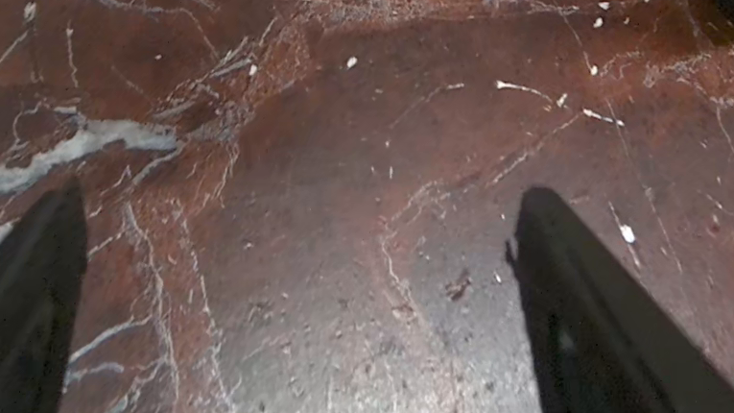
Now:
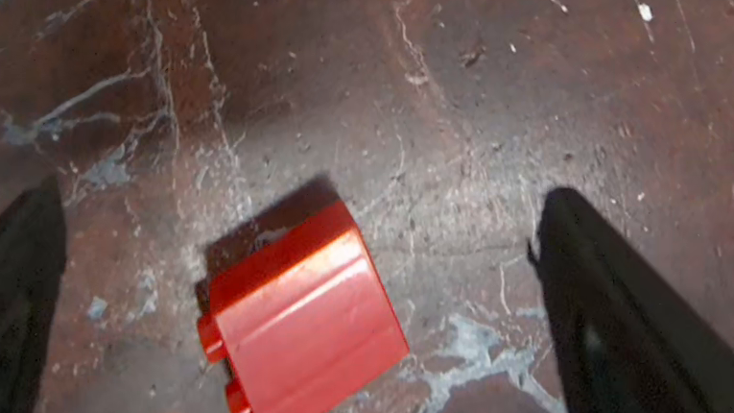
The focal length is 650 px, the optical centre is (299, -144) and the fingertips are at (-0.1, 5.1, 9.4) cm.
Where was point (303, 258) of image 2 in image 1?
out of view
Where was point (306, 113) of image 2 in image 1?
[299, 356]
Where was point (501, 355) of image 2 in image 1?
out of view
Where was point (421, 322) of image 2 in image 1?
out of view
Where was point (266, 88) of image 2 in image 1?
[260, 331]
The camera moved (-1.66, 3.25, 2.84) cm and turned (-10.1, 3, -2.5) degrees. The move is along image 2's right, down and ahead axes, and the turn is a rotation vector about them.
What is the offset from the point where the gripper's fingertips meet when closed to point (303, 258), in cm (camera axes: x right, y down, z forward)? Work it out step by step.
In image 1: out of view, so can't triangulate
Depth by eye ~ 15.3 cm
Right of the camera ~ 0.1 cm
Down from the camera ~ 8.9 cm
Offset = (right, down, depth) - fingertips = (0.1, 8.9, 15.3) - (-0.1, 5.1, 9.4) = (0.2, 3.8, 5.9) cm
Would the fingertips close on that exact spot? no
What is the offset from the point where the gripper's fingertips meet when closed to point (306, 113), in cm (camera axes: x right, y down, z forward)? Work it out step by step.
In image 1: (299, 356)
Lens distortion: small, but non-square pixels can throw off triangulation
Depth by eye ~ 17.1 cm
Right of the camera ~ 0.2 cm
Down from the camera ~ 6.3 cm
Offset = (right, down, depth) - fingertips = (0.2, 6.3, 17.1) - (-0.1, 5.1, 9.4) = (0.3, 1.2, 7.7) cm
Would the fingertips close on that exact spot? no
